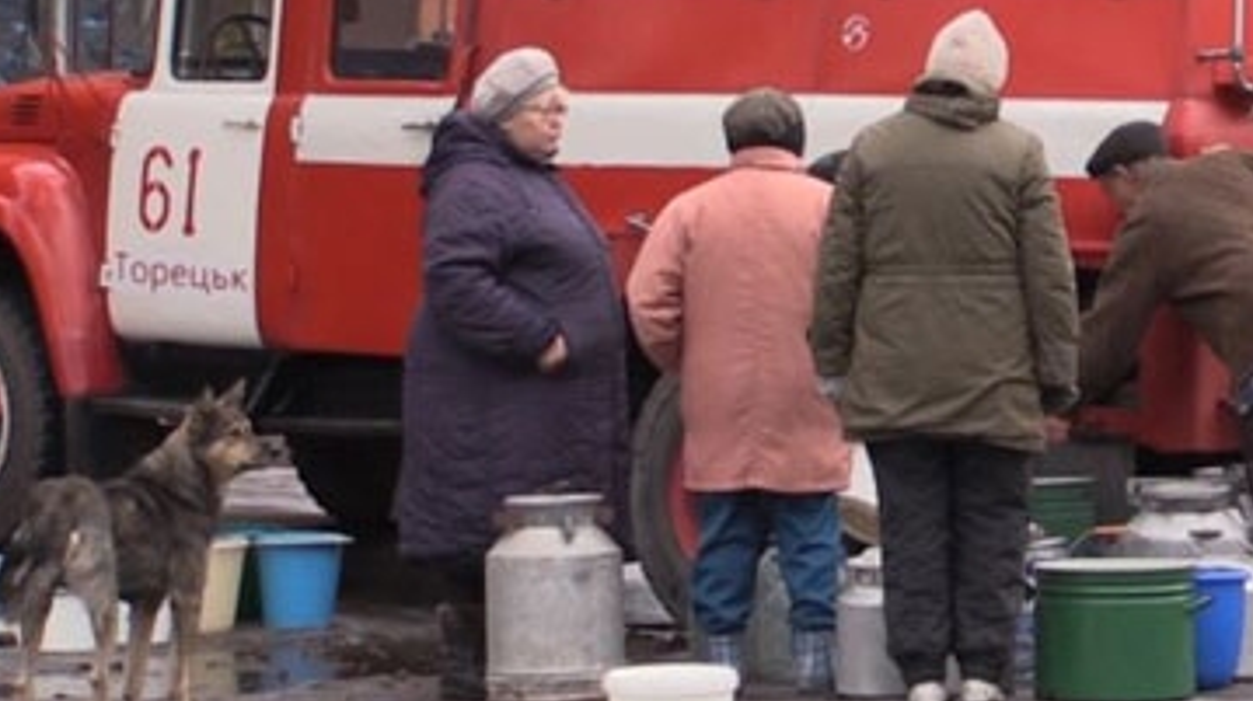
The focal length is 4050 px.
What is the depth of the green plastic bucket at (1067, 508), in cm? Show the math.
Opposite edges: (1028, 507), (1098, 507)
Real size ≈ 21.7 cm
Size in the image = 1098 − 1028 = 70 px
Depth = focal length × real size ÷ size in the image = 4050 × 21.7 ÷ 70 = 1255.5 cm
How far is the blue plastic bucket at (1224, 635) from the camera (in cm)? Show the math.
Opposite edges: (1221, 562), (1221, 689)
Real size ≈ 36.4 cm
Size in the image = 689 − 562 = 127 px
Depth = focal length × real size ÷ size in the image = 4050 × 36.4 ÷ 127 = 1160.8 cm
